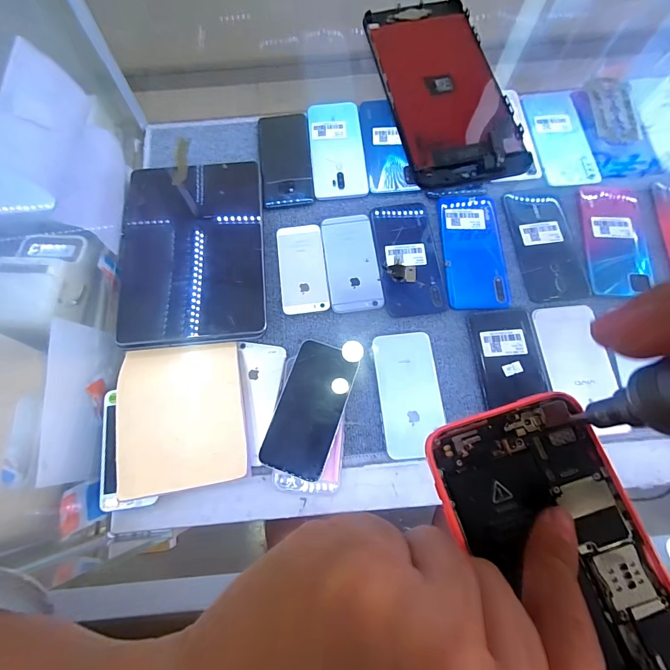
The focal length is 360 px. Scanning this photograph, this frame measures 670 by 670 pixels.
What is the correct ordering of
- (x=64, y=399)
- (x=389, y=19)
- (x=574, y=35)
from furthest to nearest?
(x=574, y=35)
(x=64, y=399)
(x=389, y=19)

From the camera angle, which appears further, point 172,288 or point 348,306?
point 172,288

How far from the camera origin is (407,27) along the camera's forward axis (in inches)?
7.83

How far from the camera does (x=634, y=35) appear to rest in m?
1.259

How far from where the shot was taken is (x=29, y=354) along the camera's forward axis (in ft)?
1.087

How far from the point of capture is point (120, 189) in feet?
1.534

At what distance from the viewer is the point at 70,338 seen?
14.58 inches

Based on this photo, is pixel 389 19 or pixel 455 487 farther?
pixel 389 19

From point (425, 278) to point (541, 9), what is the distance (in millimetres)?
1442

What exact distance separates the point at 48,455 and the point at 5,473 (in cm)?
3.7

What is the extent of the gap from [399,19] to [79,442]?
450 mm

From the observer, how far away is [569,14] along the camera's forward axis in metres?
1.255

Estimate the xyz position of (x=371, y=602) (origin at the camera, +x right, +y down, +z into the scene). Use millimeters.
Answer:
(6, 48, 64)

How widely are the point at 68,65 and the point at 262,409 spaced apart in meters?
0.483

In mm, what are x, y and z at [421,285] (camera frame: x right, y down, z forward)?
(108, -63, 451)

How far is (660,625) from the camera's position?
4.48 inches

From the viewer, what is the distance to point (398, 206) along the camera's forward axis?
0.491 metres

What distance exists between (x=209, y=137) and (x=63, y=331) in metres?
0.342

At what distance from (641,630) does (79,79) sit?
27.00 inches

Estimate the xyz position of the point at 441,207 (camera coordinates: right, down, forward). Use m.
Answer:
(0.143, -0.171, 0.483)

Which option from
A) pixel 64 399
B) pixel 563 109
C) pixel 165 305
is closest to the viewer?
pixel 64 399

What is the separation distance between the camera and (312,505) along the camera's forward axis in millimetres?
389

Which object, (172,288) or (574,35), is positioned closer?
(172,288)
